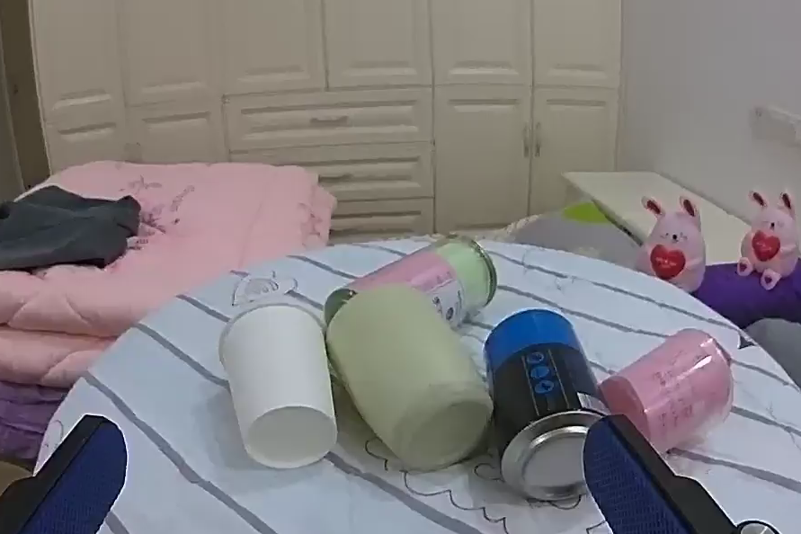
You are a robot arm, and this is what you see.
[request] How much is the width of the white paper cup at (x=271, y=347)? No need to be exact.
[reply] 58 millimetres
[request] teleop here, will the green cup at (x=405, y=367) fit between the pads at 130 millimetres open? (yes/no)
[reply] yes
[request] Seen from the camera, which is farther off, the blue-and-black can or the white paper cup at (x=271, y=347)?
[reply] the white paper cup
